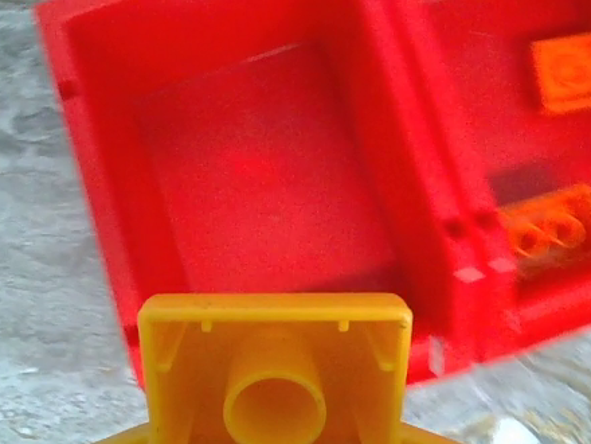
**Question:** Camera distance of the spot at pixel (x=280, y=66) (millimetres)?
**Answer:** 263mm

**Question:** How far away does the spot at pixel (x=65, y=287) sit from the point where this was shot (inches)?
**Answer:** 10in

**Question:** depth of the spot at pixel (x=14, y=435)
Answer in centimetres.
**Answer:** 24cm

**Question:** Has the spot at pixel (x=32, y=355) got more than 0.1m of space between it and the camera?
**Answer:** yes

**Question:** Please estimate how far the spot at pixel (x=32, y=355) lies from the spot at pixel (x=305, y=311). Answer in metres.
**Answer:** 0.23m

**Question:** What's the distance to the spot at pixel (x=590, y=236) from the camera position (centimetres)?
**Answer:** 23cm

